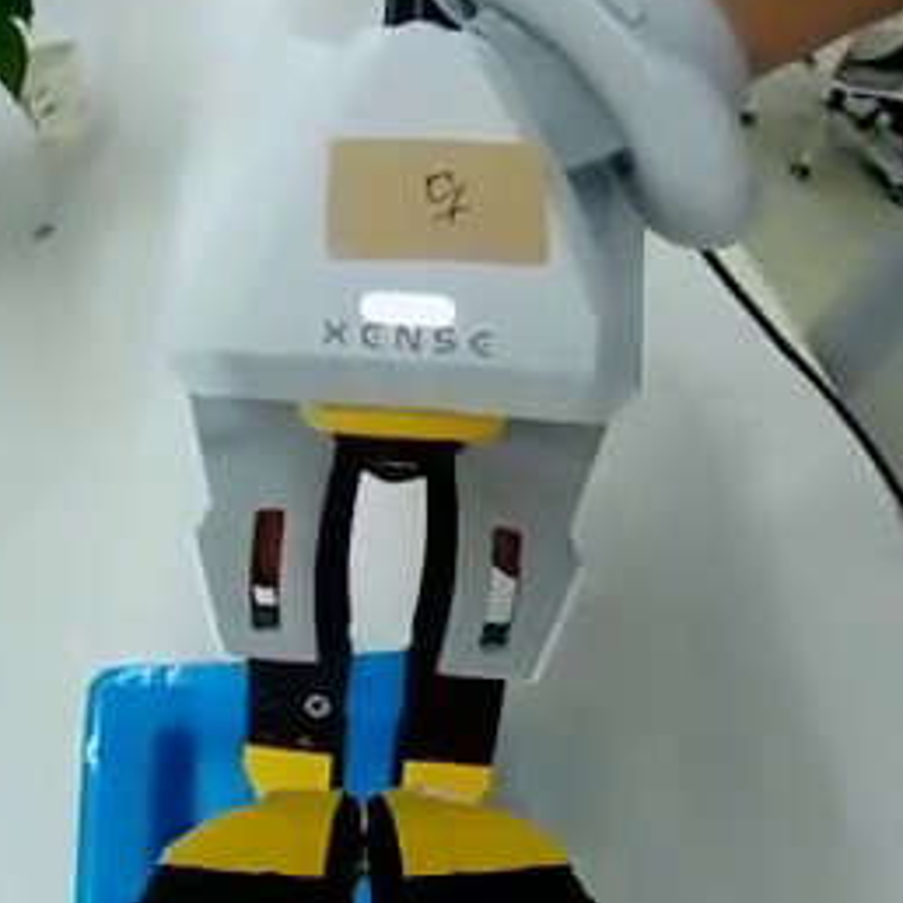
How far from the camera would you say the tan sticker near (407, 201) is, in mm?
roughly 87 mm

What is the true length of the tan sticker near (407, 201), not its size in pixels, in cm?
roughly 2.7 cm

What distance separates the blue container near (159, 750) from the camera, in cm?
roughly 25.7 cm

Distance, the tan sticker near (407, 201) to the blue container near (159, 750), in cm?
roughly 23.6 cm

